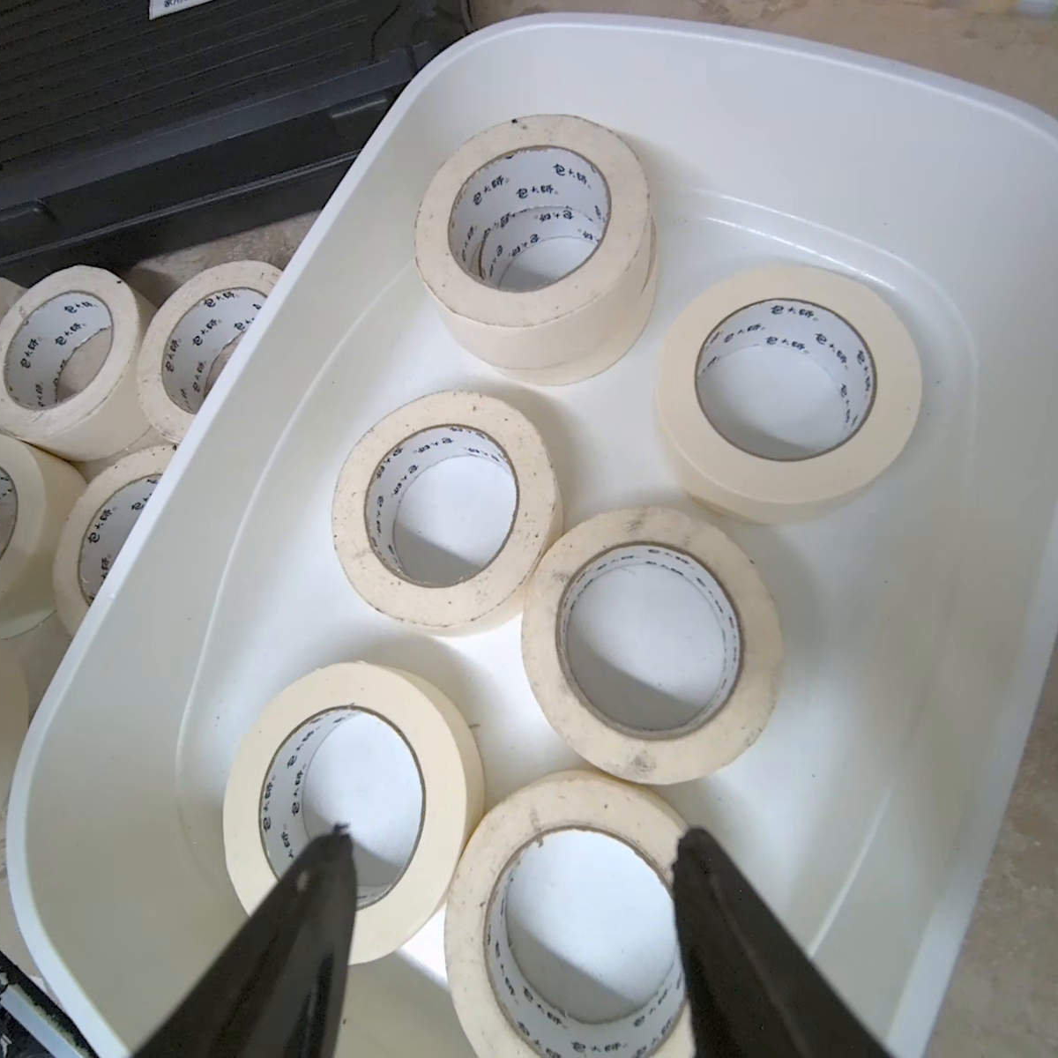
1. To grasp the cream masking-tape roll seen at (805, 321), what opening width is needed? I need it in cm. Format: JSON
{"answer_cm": 11.6}
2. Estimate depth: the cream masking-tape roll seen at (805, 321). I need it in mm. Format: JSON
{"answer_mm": 299}
